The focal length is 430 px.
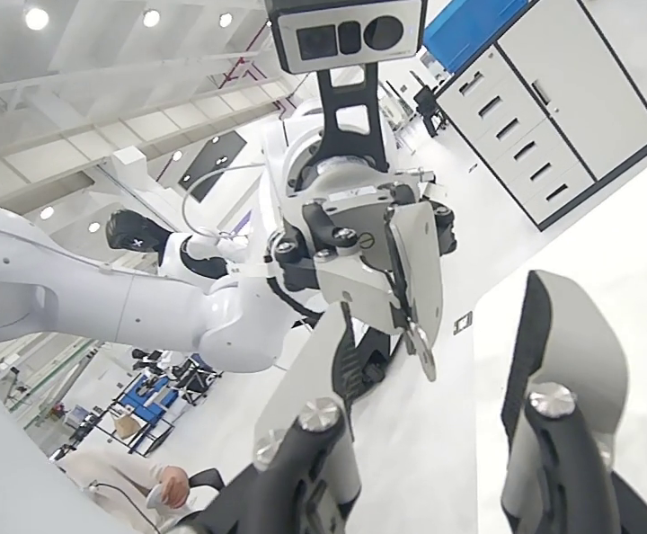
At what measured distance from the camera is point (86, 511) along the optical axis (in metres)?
0.393

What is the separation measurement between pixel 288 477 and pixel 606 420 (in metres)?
0.073

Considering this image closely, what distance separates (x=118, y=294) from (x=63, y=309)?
0.197 feet

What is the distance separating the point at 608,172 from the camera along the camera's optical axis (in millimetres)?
1946

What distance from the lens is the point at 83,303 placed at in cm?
55.3

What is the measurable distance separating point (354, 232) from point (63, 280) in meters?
0.441

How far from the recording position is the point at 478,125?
2.046m

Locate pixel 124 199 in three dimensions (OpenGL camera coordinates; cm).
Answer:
(-271.8, 96.2, -664.8)

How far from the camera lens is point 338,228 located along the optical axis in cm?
24.1

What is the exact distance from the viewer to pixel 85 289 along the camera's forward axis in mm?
555

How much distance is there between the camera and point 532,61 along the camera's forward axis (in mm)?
1864

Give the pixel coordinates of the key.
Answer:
(420, 348)

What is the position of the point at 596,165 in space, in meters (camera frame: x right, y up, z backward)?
(1.348, 0.523, -1.952)

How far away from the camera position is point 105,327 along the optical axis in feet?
1.857
